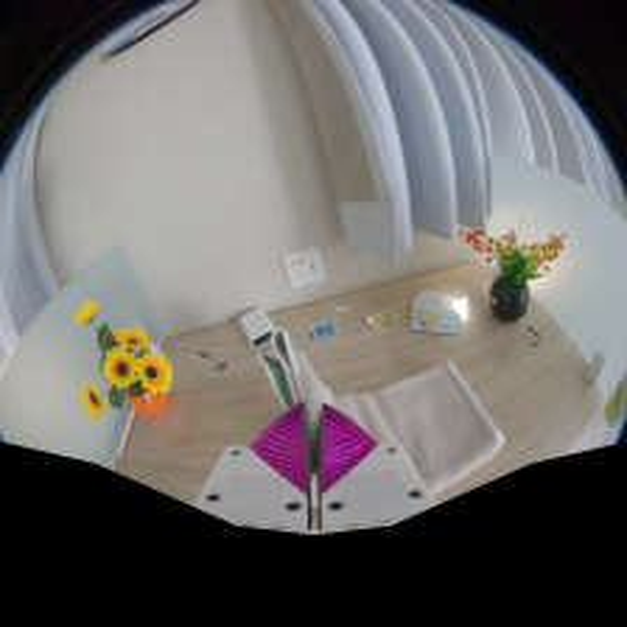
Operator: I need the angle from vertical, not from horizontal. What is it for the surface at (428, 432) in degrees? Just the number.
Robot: 87
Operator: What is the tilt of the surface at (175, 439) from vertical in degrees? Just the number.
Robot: 90
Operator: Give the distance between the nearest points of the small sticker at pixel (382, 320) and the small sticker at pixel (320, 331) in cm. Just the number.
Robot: 6
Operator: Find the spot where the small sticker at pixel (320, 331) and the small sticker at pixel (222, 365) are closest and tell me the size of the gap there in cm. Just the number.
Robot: 18
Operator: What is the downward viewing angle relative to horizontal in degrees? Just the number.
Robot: 35
